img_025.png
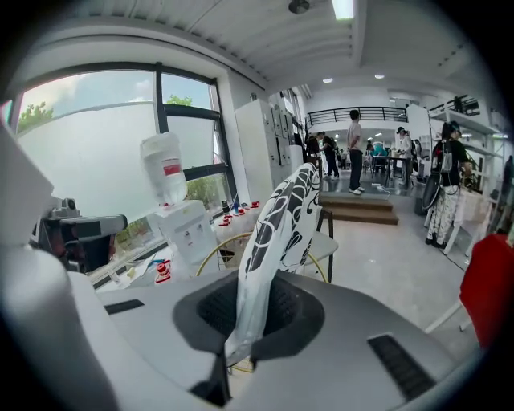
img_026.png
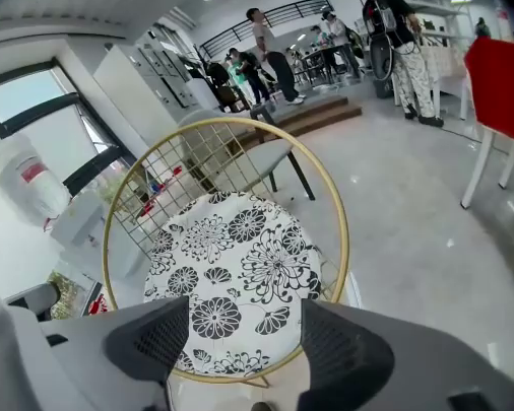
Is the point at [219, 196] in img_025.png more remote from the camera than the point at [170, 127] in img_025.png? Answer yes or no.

yes

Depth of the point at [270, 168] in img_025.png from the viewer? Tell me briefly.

Around 1.516 m.

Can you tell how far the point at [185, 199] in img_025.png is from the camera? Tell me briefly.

Roughly 0.858 m.

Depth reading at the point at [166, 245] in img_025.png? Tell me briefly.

Close to 1.149 m.

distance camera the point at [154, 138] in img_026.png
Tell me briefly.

That's 1.293 m.

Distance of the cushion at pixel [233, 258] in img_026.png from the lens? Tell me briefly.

Estimated at 0.311 m.

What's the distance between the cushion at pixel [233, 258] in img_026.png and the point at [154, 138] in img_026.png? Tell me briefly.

1.575 m

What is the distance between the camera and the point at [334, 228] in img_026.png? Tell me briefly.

Somewhere near 0.794 m.

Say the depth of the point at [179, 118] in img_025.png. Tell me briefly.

It's 1.161 m away.

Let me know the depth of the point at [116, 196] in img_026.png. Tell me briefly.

It's roughly 0.315 m from the lens.

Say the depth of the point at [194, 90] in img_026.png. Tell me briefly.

That's 1.690 m.

